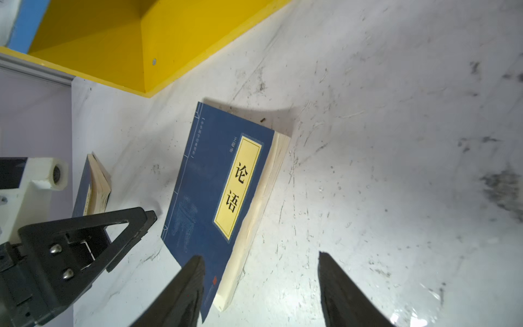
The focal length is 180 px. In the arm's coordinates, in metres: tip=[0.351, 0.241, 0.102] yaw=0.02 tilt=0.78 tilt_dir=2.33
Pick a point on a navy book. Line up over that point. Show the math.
Navy book: at (229, 148)
Where the gripper would land: (308, 225)
Gap right in the image ≈ -0.077 m
Gap up in the image ≈ 0.069 m
Image right, in the arm's axes = (cos(yaw), sin(yaw)) = (cos(0.02), sin(0.02)) = (1.000, 0.020)
Image up, in the arm's axes = (-sin(yaw), cos(yaw)) = (-0.020, 1.000)
Move = gap right × image right + gap up × image up = -0.077 × (1.000, 0.020) + 0.069 × (-0.020, 1.000) = (-0.078, 0.067) m
New position = tip + move = (0.351, 0.241) + (-0.078, 0.067) = (0.273, 0.308) m
Distance to move = √((-0.078)² + 0.067²) = 0.103 m
Lined up to begin with (within 0.02 m)? 0.103 ≥ 0.02, so no
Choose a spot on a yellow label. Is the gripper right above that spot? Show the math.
Yellow label: at (249, 148)
Where the gripper would land: (308, 225)
Gap right in the image ≈ -0.048 m
Gap up in the image ≈ 0.066 m
Image right, in the arm's axes = (cos(yaw), sin(yaw)) = (cos(0.02), sin(0.02)) = (1.000, 0.020)
Image up, in the arm's axes = (-sin(yaw), cos(yaw)) = (-0.020, 1.000)
Move = gap right × image right + gap up × image up = -0.048 × (1.000, 0.020) + 0.066 × (-0.020, 1.000) = (-0.049, 0.065) m
New position = tip + move = (0.351, 0.241) + (-0.049, 0.065) = (0.302, 0.306) m
Distance to move = √((-0.049)² + 0.065²) = 0.081 m
Lined up (within 0.02 m)? 0.081 ≥ 0.02, so no
